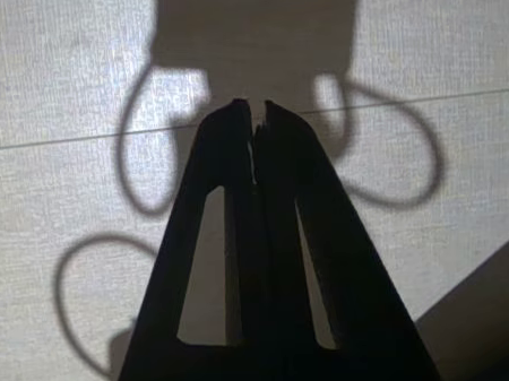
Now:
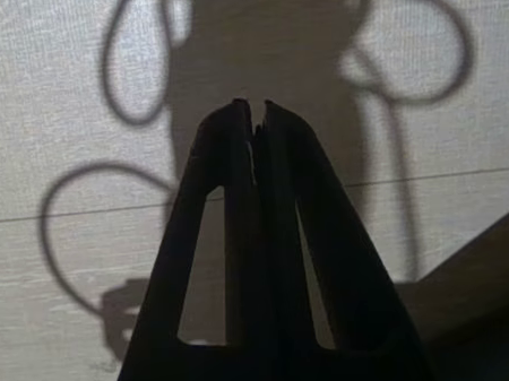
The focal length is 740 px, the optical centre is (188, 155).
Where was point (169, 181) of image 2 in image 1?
hidden
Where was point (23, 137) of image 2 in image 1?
[51, 332]
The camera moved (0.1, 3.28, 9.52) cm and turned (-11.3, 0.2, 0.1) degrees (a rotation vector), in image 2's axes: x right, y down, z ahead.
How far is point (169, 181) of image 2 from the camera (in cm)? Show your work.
Match in image 1: hidden, so can't triangulate
Depth by eye ≈ 46.7 cm
